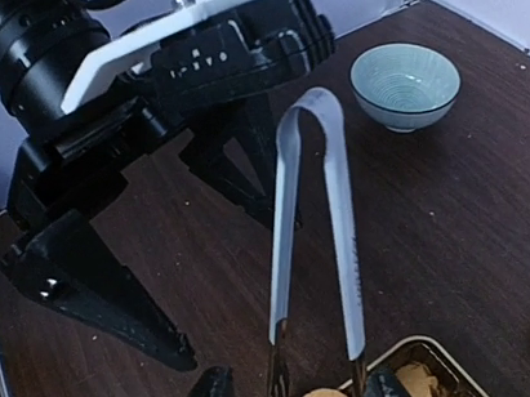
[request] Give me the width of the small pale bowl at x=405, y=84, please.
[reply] 4.1 inches
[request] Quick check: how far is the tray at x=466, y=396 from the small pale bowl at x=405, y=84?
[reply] 13.0 inches
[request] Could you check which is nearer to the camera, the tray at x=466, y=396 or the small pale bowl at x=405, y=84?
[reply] the tray
